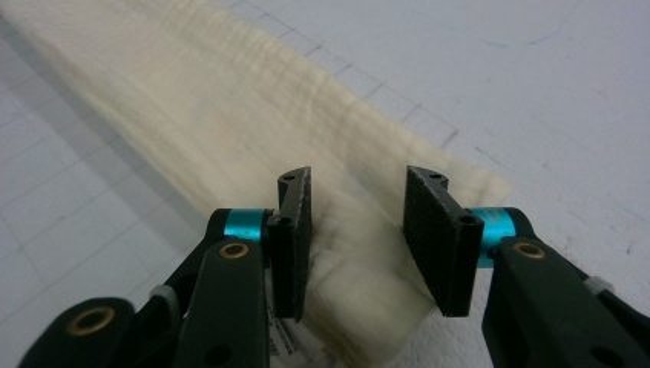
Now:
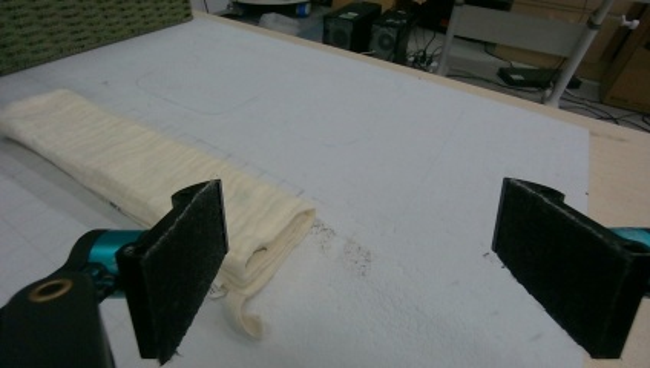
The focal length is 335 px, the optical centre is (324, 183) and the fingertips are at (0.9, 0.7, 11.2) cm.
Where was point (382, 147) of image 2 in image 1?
[596, 58]
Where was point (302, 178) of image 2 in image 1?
[453, 106]
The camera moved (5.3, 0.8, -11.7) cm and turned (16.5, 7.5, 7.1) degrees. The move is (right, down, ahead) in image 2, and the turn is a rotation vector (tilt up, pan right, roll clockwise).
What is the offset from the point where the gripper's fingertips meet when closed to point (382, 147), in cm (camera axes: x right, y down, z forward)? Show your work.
In image 1: (596, 58)
Lens distortion: small
Corrected for the turn = (596, 58) rotated by (-16.5, -7.5, -7.1) degrees = (506, 141)
Shift in x = 506 - 382 = 124 px
Pixels from centre = 506 - 324 = 182 px
Depth = (focal length * move right - pixels from centre * move ahead) / shift = (335 * 5.3 - 182 * (-11.7)) / 124 = (1775.5 - (-2129.4)) / 124 = 3904.9 / 124 = 31.5 cm
Right of the camera = (x - centre x) * depth / focal length = (382 - 324) * 31.5 / 335 = 5.5 cm
Down from the camera = (y - centre y) * depth / focal length = (147 - 183) * 31.5 / 335 = -3.4 cm
From the fingertips = (right, down, depth) - fingertips = (5.5, -3.4, 31.5) - (0.9, 0.7, 11.2) = (4.6, -4.1, 20.3) cm
If I closed now, would that point be between the fingertips? no
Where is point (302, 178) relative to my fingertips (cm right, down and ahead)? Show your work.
In image 1: (453, 106)
Lens distortion: small
Corrected for the turn = (453, 106) rotated by (-16.5, -7.5, -7.1) degrees = (398, 193)
Shift in x = 398 - 302 = 96 px
Pixels from centre = 398 - 324 = 74 px
Depth = (focal length * move right - pixels from centre * move ahead) / shift = (335 * 5.3 - 74 * (-11.7)) / 96 = (1775.5 - (-865.8)) / 96 = 2641.3 / 96 = 27.5 cm
Right of the camera = (x - centre x) * depth / focal length = (302 - 324) * 27.5 / 335 = -1.8 cm
Down from the camera = (y - centre y) * depth / focal length = (178 - 183) * 27.5 / 335 = -0.4 cm
From the fingertips = (right, down, depth) - fingertips = (-1.8, -0.4, 27.5) - (0.9, 0.7, 11.2) = (-2.7, -1.1, 16.3) cm
If I closed now, would that point be between the fingertips? no
